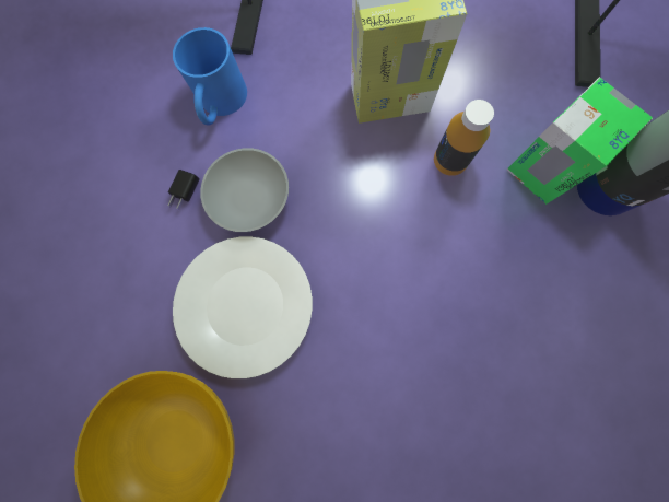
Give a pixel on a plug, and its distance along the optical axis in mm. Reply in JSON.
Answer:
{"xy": [183, 187], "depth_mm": 495}

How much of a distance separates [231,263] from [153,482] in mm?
266

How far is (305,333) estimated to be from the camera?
45.3 centimetres

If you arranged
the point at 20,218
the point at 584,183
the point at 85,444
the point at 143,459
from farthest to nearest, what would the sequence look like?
1. the point at 20,218
2. the point at 584,183
3. the point at 143,459
4. the point at 85,444

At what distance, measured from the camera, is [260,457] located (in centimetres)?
44.2

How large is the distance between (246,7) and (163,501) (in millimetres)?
661

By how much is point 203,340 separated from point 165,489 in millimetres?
168

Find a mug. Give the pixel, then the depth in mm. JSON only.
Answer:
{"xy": [213, 85], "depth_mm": 473}

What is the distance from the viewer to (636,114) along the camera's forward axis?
0.39 meters

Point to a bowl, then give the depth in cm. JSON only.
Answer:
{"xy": [155, 446], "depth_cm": 44.5}

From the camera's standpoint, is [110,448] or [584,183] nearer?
[110,448]

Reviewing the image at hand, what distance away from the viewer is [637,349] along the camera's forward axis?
45.2 cm

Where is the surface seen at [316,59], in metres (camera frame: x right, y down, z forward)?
(-0.027, -0.281, 0.550)

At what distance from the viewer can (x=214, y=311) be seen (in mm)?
475

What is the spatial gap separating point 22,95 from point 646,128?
80.9cm

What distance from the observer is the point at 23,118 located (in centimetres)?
54.6

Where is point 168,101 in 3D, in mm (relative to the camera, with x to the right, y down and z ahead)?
(-240, -218, 544)

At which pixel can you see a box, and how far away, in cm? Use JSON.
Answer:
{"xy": [579, 141], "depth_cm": 38.3}

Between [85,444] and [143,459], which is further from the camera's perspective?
[143,459]

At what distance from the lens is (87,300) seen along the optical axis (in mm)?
488

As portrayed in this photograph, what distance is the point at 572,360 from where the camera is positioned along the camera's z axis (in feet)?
1.48
